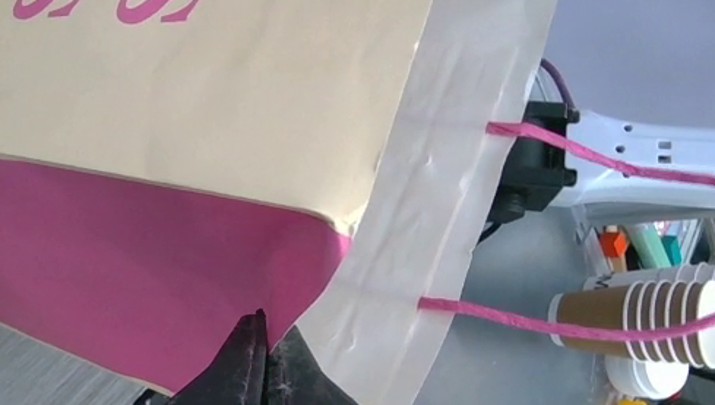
pixel x=212, y=217 distance to camera: 11.8 centimetres.
pixel x=645, y=167 → pixel x=686, y=84 length: 32.5 centimetres.
pixel x=263, y=15 depth (from camera): 13.9 centimetres.
measured depth of pixel x=38, y=127: 13.4 centimetres.
